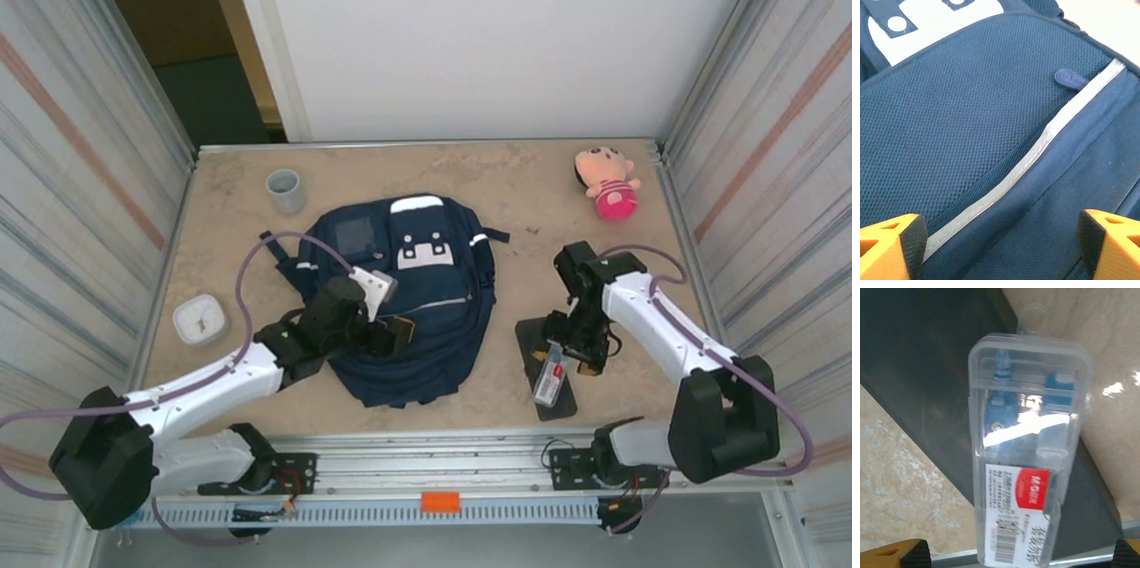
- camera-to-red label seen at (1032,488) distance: 117 millimetres
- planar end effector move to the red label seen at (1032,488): 3 millimetres to the right; 9 millimetres up
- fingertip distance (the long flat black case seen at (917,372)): 83 millimetres
